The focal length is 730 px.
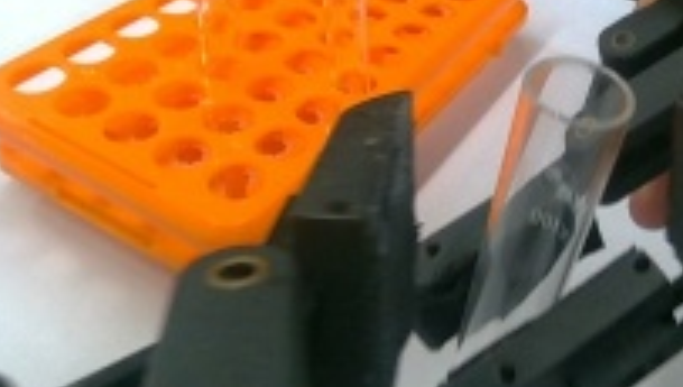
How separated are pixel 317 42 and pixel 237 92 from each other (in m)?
0.05

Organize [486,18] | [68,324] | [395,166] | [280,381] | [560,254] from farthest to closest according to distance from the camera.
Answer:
[486,18], [68,324], [560,254], [395,166], [280,381]

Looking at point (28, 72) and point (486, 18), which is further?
point (486, 18)

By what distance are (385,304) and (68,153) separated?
0.20m

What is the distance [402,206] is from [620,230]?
234mm

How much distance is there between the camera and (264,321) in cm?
6.9

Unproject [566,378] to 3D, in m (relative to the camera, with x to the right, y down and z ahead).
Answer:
(0.036, 0.029, 0.113)

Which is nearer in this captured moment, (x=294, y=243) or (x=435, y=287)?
(x=294, y=243)

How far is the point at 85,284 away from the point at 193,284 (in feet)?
0.70

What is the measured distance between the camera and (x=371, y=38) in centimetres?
30.6

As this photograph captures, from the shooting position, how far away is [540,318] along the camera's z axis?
11.5 centimetres

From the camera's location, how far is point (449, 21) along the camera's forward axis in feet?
1.04

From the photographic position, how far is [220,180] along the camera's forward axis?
0.25 meters

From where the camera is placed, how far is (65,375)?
251mm

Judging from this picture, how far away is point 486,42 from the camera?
344 millimetres

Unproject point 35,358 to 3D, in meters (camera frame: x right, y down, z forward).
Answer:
(-0.095, 0.052, 0.255)

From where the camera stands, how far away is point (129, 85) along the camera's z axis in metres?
0.29

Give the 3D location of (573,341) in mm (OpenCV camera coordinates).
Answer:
(36, 23, 111)

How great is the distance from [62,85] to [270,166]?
0.09 meters

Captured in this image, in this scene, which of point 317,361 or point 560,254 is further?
point 560,254

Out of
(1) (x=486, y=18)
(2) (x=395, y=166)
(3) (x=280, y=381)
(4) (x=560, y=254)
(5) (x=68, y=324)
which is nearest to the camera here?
(3) (x=280, y=381)

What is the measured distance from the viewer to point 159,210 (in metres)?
0.24

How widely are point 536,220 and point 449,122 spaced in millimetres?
237
